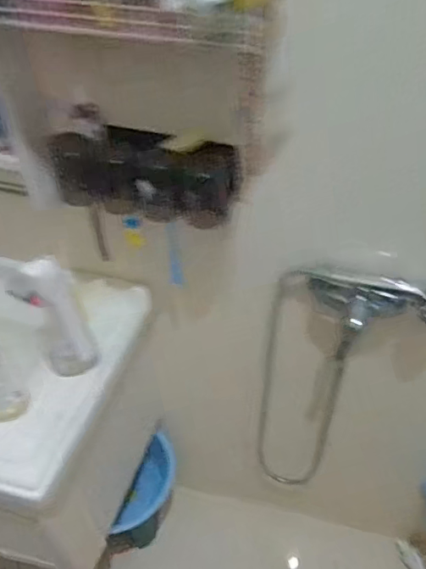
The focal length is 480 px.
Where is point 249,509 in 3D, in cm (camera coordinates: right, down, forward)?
(10.9, 66.7, 131.2)

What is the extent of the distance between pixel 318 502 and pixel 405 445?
0.33m

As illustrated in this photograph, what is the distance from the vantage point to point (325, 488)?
1.32m

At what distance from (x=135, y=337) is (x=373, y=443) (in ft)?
2.44

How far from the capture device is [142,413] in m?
1.37

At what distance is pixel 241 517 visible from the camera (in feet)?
4.28

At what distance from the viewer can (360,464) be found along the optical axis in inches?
50.08

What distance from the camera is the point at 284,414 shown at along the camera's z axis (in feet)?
3.67

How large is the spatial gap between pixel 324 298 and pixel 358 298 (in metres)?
0.07

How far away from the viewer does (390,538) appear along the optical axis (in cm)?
124.5

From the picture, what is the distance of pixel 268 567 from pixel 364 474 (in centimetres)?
39.1

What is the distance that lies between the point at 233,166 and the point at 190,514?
1.04 meters

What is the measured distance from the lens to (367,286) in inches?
32.15

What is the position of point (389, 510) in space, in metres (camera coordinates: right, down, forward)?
(0.510, 0.653, 1.244)

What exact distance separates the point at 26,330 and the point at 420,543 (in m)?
1.16

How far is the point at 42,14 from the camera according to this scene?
625mm

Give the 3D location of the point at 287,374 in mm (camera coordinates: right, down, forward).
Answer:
(173, 212, 1058)

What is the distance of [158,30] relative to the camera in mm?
587
